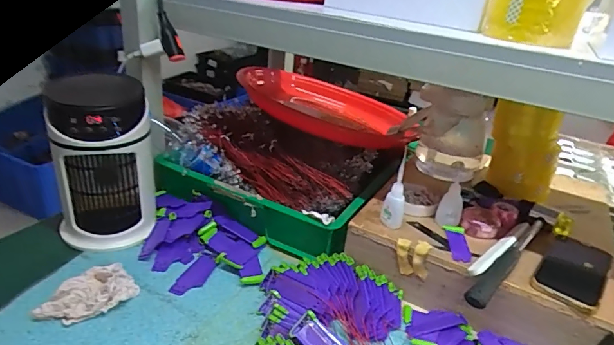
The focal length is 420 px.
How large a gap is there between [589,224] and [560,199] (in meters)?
0.076

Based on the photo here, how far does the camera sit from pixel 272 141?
0.765 metres

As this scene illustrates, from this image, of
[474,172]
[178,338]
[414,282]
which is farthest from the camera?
[474,172]

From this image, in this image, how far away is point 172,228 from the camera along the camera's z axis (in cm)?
67.7

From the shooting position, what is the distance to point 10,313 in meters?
0.515

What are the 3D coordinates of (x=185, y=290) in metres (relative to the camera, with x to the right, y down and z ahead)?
(-0.169, 0.164, 0.582)

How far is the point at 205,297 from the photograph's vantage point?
57.2 centimetres

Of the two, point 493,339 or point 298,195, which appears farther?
point 298,195

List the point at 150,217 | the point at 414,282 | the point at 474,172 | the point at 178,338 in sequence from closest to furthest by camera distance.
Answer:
the point at 178,338, the point at 414,282, the point at 150,217, the point at 474,172

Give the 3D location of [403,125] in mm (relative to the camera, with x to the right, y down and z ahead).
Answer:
(181, -89, 786)

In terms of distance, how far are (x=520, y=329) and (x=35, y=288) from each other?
0.645 meters

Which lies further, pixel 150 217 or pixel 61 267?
pixel 150 217

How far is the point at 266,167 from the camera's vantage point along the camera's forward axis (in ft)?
2.386

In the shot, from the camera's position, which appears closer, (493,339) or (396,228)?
(493,339)

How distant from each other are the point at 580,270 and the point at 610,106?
0.446 m

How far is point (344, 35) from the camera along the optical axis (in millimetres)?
555

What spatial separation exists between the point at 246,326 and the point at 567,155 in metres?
0.981

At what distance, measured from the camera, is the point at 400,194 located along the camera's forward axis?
1.943ft

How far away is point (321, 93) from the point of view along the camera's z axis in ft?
3.498

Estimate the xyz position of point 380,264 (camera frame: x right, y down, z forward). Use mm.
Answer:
(105, 133, 605)

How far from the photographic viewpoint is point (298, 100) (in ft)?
3.363

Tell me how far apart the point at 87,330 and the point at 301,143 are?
48.4 centimetres

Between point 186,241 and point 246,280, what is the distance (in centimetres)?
12.8
